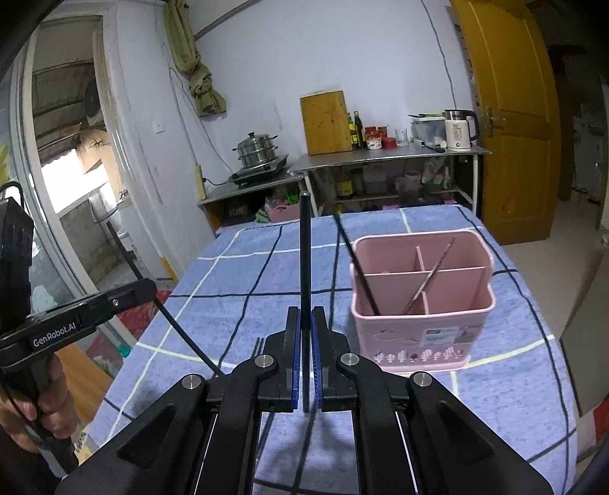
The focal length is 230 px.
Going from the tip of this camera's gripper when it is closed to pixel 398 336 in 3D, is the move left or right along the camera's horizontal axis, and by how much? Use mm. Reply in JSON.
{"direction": "right", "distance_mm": 94}

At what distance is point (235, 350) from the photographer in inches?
13.55

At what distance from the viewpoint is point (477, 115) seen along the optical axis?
2.989ft

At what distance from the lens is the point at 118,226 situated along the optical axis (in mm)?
2504

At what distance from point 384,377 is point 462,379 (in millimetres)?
236

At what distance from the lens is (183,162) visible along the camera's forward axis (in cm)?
128.4

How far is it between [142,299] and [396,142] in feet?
5.26

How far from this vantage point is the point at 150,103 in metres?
0.96

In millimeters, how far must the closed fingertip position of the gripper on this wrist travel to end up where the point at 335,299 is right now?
259

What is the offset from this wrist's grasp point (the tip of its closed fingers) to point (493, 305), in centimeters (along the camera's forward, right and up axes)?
(3.4, 17.8, -1.0)

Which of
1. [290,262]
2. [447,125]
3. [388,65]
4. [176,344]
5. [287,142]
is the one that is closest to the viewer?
[176,344]

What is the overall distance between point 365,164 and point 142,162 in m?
1.40

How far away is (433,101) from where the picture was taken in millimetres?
1173

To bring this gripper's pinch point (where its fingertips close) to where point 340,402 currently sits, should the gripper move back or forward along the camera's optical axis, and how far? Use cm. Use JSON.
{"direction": "back", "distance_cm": 6.3}

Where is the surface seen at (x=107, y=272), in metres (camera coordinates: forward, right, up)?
(2.751, -3.102, -0.252)

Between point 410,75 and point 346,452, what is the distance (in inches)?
72.71

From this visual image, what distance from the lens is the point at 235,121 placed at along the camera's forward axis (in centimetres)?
154.1

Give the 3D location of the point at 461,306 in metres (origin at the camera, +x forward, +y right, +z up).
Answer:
(0.223, 0.183, -0.058)

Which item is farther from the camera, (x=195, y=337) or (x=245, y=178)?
(x=245, y=178)

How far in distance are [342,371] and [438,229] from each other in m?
0.51

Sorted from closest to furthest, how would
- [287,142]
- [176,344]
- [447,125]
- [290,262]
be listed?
[176,344] < [290,262] < [447,125] < [287,142]

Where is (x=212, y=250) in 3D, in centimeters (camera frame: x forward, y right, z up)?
(67.3, -27.2, 1.8)

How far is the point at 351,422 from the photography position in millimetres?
210

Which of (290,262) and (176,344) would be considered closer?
(176,344)

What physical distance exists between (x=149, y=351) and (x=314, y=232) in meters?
0.48

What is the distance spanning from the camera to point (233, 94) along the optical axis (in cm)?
141.4

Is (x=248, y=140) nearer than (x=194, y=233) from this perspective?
Yes
